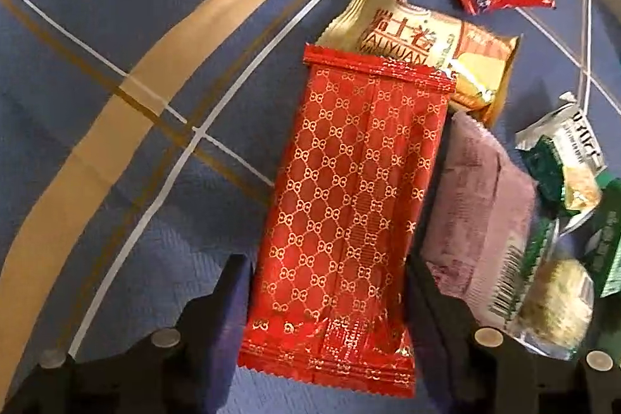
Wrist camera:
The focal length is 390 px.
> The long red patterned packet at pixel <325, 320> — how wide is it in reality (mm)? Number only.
44
